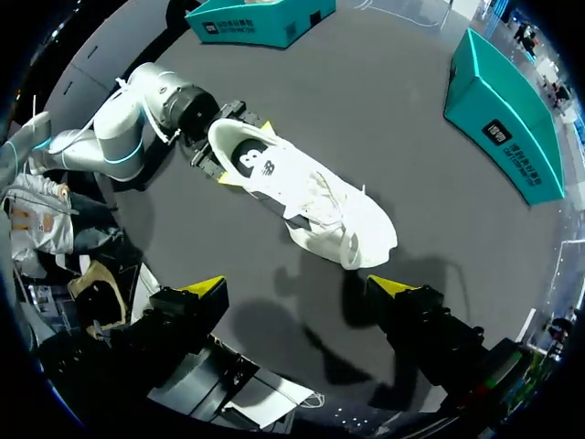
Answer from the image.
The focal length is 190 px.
Prompt: Give an estimate of the distance between the shoe at x=332, y=219 and the black insole at x=244, y=155. In centimetres, please.
Response: About 17.0 centimetres.

Prompt: The shoe at x=332, y=219 — how wide is it in reality in centimetres?
Response: Around 7.7 centimetres across.

Prompt: If I'm looking through this camera, how far away is the shoe at x=332, y=219 in centimetres?
Response: Maybe 20.4 centimetres.

Prompt: Estimate the camera's range to the black insole at x=244, y=155. In centimetres, please.
Response: Depth: 28.3 centimetres.

